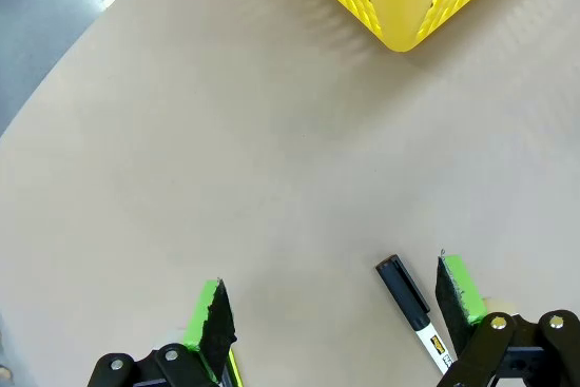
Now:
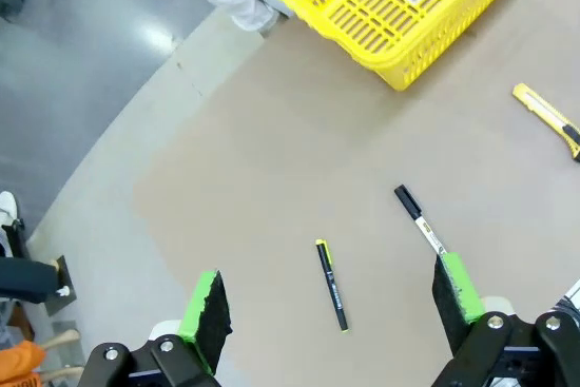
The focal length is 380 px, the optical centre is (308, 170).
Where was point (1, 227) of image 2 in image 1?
out of view
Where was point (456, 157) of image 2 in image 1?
[504, 200]
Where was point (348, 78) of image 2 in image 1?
[292, 22]
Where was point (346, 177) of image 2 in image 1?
[274, 226]
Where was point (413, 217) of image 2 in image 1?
[410, 323]
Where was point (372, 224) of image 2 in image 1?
[323, 325]
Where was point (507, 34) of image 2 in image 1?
out of view
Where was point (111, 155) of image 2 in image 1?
[29, 131]
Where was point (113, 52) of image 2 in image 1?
[42, 12]
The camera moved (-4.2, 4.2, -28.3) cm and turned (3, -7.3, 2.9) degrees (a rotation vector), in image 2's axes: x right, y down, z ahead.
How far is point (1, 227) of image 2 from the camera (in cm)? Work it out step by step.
Same point in image 1: out of view, so can't triangulate
Estimated depth ≈ 206.1 cm
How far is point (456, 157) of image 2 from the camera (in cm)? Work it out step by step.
Same point in image 1: (504, 200)
Lens distortion: too large to triangulate
Estimated depth ≈ 49.3 cm
